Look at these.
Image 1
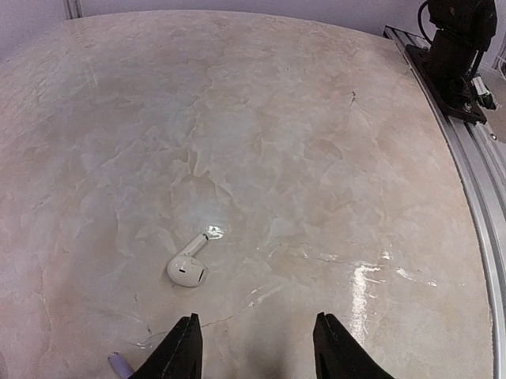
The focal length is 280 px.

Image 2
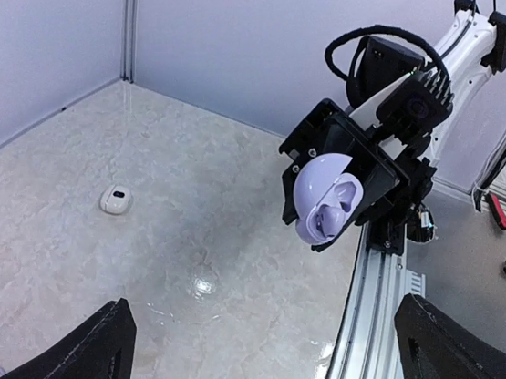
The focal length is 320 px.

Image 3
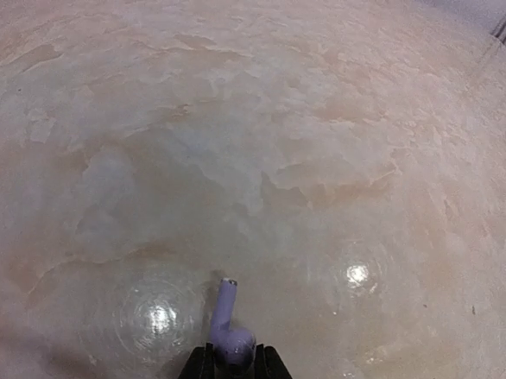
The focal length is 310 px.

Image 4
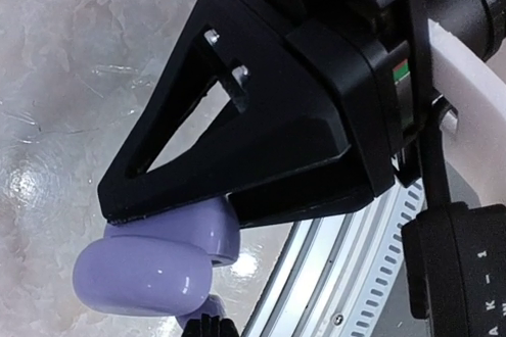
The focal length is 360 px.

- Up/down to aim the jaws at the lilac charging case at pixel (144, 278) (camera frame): up
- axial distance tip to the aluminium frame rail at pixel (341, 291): 13.8 cm
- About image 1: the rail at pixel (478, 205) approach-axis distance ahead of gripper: 8.8 cm
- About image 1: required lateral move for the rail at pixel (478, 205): right
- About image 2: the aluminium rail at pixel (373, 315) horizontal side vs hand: right
